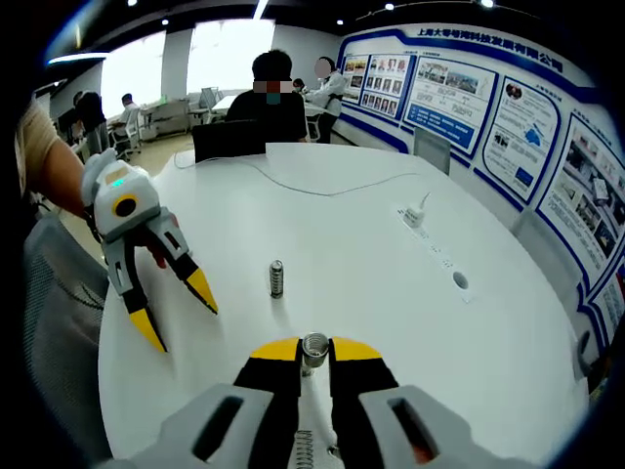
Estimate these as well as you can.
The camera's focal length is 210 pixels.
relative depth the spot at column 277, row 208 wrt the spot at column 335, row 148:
-14.2 inches.
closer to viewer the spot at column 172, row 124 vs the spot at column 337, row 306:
The spot at column 337, row 306.
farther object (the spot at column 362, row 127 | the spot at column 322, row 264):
The spot at column 362, row 127.
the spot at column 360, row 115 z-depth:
120.3 inches.
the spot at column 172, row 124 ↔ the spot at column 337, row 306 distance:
187.2 inches.
